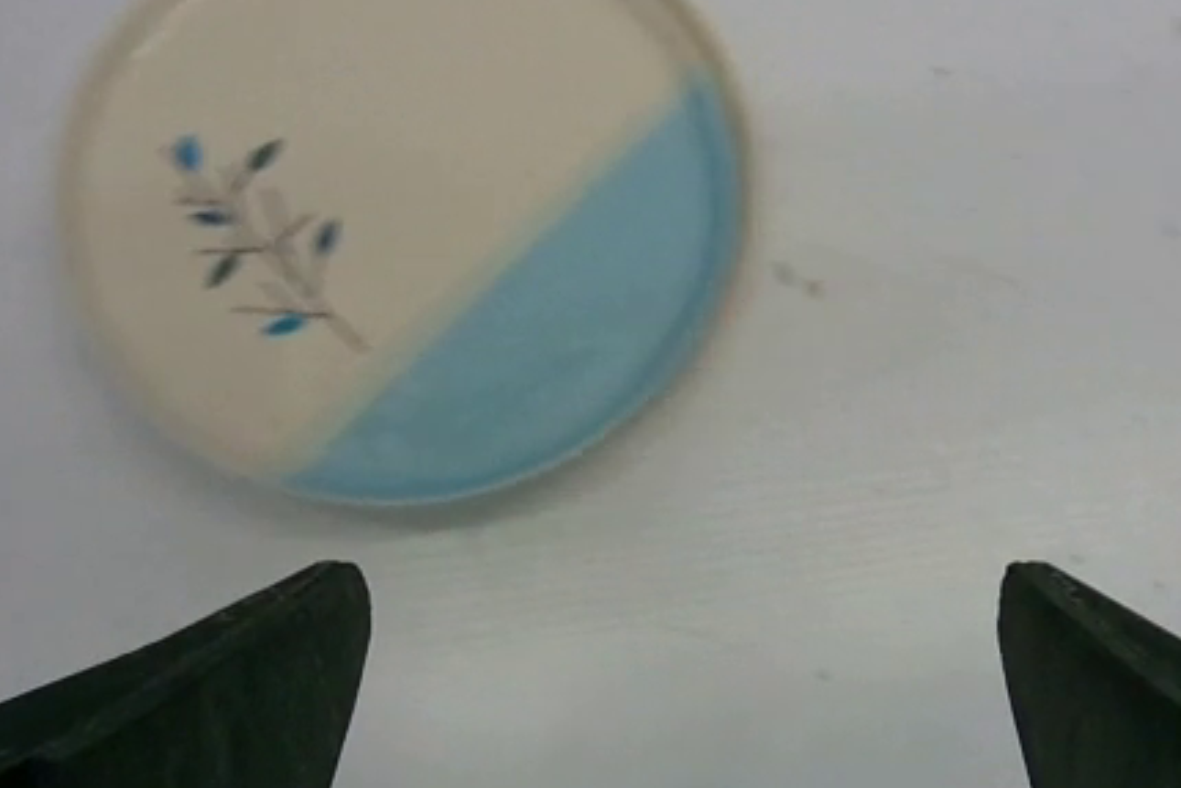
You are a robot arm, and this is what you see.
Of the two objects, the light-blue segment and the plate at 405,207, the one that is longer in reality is the plate.
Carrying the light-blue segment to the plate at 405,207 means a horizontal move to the left in the frame.
